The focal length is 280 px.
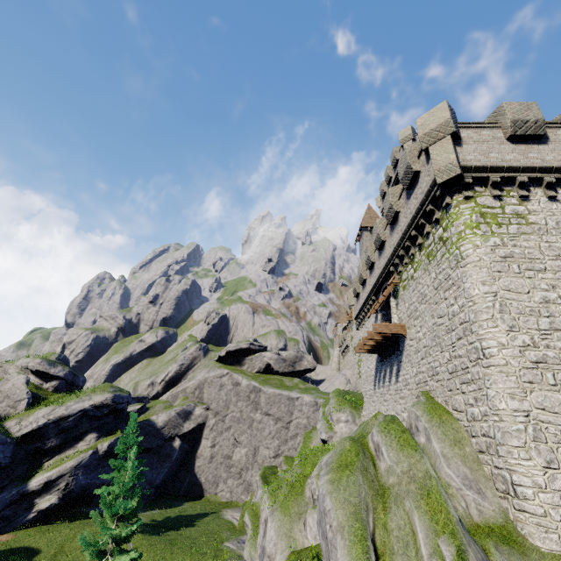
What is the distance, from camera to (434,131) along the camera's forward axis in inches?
481

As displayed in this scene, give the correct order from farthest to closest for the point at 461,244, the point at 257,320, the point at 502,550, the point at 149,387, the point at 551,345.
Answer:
the point at 257,320
the point at 149,387
the point at 461,244
the point at 551,345
the point at 502,550

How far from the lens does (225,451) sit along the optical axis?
4247 cm

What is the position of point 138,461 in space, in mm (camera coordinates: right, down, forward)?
(-15163, 19269, 29859)

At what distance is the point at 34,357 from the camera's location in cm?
4066

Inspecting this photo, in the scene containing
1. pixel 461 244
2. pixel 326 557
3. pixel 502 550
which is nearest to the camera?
pixel 502 550

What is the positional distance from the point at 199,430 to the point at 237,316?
37.2m

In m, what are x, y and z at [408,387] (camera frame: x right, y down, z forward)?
(6.91, 5.78, 15.09)

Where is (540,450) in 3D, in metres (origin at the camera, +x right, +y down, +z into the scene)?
(6.90, 4.50, 7.45)

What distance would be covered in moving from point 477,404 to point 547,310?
3.76m

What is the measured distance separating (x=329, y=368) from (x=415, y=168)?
57.4m

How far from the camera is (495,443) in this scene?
27.1 feet

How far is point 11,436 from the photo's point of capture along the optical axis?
2878cm

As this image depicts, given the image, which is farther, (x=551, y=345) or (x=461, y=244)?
(x=461, y=244)

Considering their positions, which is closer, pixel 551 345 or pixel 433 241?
pixel 551 345

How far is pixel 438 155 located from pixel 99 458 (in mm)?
42327

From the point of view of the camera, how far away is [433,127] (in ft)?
40.2

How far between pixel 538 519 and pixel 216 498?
43.9m

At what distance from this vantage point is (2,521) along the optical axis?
26.9 m

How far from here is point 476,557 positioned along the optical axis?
6.04 meters

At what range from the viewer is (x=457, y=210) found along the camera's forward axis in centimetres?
1126

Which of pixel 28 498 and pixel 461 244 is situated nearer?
pixel 461 244

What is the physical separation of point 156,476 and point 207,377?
49.0ft
